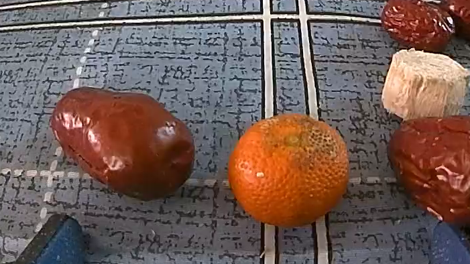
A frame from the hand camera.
gripper opening for the orange at <288, 168> = 1.2 inches
point-to-point distance the red date at <460, 168>–the orange at <288, 168> = 1.6 inches
